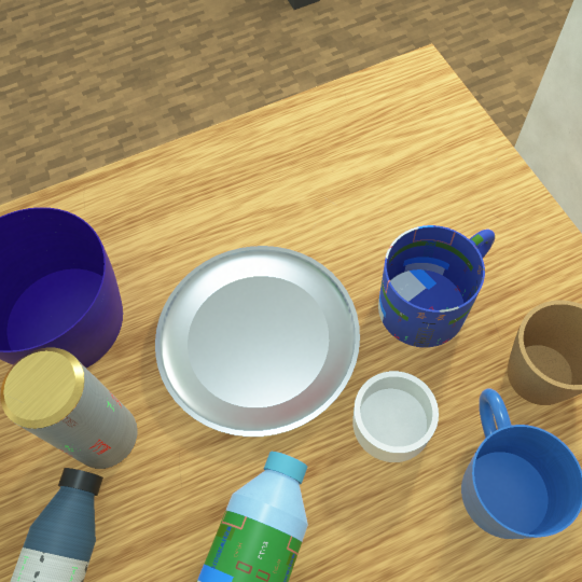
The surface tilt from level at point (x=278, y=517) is 22 degrees.
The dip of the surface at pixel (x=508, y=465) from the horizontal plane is 0 degrees.
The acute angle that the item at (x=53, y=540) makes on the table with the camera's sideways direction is 79 degrees.
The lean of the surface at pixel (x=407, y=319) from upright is 0 degrees.
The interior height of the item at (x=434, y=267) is 2.8 in.
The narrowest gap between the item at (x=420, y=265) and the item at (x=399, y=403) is 1.5 in.
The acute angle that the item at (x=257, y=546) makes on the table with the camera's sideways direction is 69 degrees.
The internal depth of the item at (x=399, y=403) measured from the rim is 1.2 in.
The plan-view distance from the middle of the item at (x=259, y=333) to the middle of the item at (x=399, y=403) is 5.2 in.
